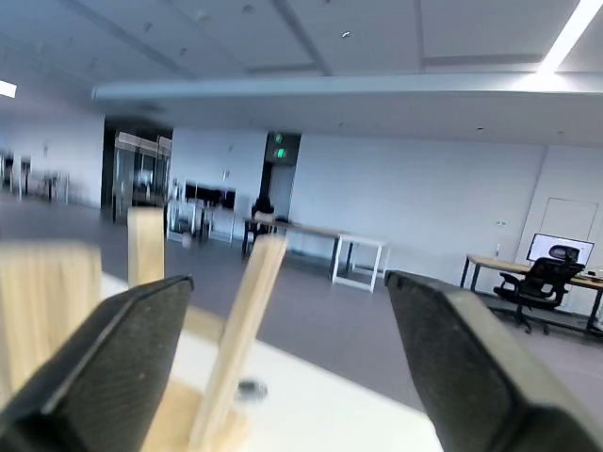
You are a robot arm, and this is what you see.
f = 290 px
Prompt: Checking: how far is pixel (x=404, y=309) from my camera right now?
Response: around 8.7 cm

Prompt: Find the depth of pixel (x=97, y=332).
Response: around 5.9 cm

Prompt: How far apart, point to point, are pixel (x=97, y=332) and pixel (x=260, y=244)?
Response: around 14.7 cm

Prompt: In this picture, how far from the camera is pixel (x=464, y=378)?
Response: around 6.1 cm

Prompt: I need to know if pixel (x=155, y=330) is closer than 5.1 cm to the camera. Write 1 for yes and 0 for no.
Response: 0

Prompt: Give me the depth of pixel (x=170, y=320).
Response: around 8.3 cm

